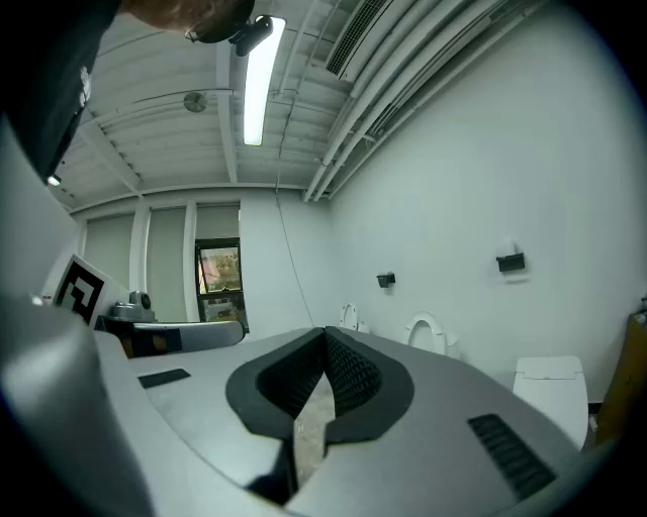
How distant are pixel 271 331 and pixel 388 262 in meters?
1.847

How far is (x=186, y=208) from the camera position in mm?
1919

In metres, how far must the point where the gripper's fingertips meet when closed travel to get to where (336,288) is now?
2.410

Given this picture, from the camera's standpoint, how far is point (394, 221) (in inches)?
57.48

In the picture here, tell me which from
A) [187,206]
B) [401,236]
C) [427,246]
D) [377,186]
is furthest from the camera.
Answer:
[187,206]

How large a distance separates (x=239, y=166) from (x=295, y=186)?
3.073ft

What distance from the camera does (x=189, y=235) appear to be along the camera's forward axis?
1.855 m

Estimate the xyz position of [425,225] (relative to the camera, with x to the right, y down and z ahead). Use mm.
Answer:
(852, -259, 1156)

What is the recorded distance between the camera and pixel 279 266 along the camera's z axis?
2.261 metres

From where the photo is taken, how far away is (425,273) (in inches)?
47.04

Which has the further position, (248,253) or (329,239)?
(329,239)

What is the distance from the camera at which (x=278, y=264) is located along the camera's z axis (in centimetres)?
226.4

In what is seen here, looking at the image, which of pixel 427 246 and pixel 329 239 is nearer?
pixel 427 246

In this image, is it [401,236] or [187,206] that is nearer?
[401,236]

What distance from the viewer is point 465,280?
87.2cm

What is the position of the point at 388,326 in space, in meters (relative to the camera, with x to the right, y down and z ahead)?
(0.743, 0.824, 1.618)

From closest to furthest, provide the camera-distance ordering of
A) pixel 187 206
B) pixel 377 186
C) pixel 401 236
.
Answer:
pixel 401 236 → pixel 377 186 → pixel 187 206

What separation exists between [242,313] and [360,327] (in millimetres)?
1750

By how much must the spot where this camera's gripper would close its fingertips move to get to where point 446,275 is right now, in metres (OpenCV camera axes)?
(0.960, 0.097, 0.908)

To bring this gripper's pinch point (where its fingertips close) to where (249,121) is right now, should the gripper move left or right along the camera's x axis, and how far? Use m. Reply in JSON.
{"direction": "left", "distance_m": 0.661}

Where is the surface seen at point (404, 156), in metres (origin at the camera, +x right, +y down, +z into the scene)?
(0.768, -0.963, 1.220)

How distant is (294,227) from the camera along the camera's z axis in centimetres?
245.8

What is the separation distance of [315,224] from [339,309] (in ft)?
4.837

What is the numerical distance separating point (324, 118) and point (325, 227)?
64.44 inches

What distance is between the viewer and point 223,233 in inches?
86.38

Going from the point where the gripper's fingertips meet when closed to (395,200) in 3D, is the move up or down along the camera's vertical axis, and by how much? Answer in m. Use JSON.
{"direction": "up", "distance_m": 0.616}

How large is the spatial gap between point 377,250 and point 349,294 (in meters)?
0.954
